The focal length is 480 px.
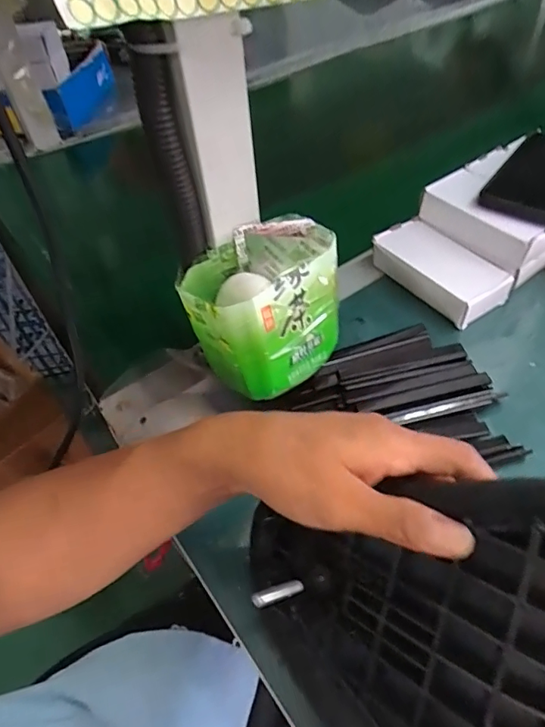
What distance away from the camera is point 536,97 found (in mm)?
1271

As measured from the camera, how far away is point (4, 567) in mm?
260

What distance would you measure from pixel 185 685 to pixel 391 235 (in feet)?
1.52

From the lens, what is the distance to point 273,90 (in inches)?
41.19

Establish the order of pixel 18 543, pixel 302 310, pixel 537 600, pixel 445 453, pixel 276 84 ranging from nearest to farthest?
1. pixel 537 600
2. pixel 445 453
3. pixel 18 543
4. pixel 302 310
5. pixel 276 84

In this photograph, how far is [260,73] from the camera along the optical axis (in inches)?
39.74

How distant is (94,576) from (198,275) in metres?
0.21

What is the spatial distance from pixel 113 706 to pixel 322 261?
379 millimetres

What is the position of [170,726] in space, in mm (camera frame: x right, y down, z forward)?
(-81, 288, 384)

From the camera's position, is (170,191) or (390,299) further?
(170,191)

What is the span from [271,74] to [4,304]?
37.88 inches

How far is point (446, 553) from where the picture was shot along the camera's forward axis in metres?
0.21

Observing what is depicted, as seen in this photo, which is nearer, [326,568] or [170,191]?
[326,568]

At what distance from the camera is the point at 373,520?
0.700 feet

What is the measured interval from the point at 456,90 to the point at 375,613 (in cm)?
125.9

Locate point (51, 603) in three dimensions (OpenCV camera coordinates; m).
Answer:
(-0.126, 0.137, 0.276)

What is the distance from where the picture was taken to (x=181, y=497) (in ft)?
0.83

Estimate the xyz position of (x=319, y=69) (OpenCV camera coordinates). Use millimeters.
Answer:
(108, -671, 1105)

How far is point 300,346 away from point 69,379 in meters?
1.35

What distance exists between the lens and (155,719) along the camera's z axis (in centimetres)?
38.4

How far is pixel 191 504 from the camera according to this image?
256 millimetres

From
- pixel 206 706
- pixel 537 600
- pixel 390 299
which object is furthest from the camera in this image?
pixel 390 299
